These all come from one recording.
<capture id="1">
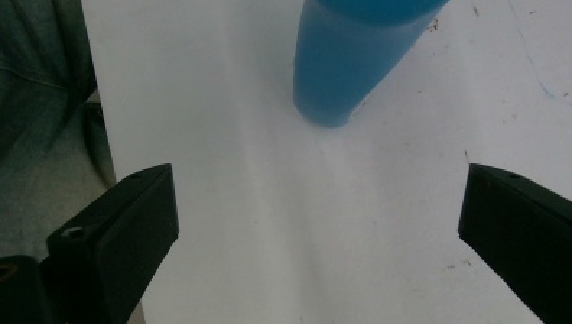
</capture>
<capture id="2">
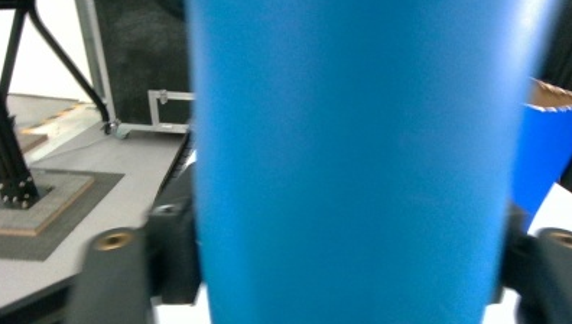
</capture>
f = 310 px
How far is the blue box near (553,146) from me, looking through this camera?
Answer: 10.5 inches
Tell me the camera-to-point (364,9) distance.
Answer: 1.4 inches
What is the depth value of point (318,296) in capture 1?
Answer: 8.1 inches
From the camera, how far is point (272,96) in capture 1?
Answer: 8.7 inches
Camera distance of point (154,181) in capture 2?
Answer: 62.3 inches
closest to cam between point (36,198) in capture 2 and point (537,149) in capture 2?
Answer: Point (537,149) in capture 2
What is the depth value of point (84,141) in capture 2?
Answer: 76.1 inches
